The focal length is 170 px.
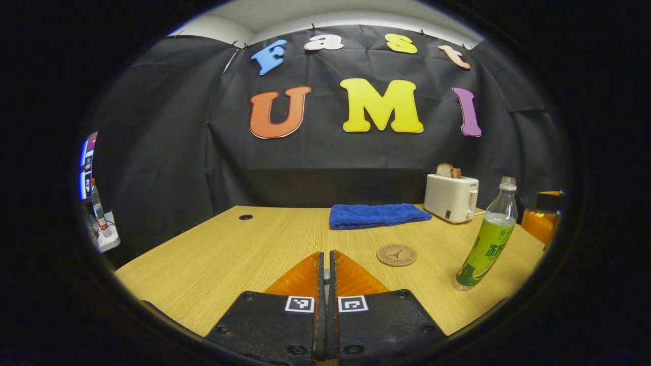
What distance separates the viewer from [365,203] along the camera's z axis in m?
0.62

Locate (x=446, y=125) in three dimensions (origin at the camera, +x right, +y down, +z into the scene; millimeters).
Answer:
(524, -292, 509)

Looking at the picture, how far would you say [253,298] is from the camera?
0.197 feet

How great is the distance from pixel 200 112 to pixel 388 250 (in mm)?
1043

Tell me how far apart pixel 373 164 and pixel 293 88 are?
54.5 centimetres

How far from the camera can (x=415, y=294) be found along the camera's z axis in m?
0.17

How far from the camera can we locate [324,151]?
61.3 centimetres

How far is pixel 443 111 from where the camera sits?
19.80 inches

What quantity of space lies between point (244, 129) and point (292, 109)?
0.833 feet

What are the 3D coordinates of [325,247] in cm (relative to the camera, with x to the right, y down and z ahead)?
(0.0, 16.3, 34.7)

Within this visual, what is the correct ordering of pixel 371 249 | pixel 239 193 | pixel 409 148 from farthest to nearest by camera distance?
pixel 239 193, pixel 409 148, pixel 371 249

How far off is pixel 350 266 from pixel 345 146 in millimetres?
547

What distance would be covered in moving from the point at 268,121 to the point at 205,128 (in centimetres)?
38.6

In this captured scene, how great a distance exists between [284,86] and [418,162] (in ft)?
2.37

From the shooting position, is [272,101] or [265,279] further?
[272,101]

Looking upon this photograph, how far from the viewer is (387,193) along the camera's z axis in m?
0.60

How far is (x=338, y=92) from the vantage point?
0.59 m

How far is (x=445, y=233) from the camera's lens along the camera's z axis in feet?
1.13

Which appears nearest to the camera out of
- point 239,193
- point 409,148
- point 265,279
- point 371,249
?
point 265,279

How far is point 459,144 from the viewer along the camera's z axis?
50.9 cm

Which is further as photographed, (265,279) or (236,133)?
(236,133)

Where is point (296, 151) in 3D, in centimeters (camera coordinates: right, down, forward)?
(-11.3, -15.3, 63.0)

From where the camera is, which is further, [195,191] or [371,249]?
[195,191]
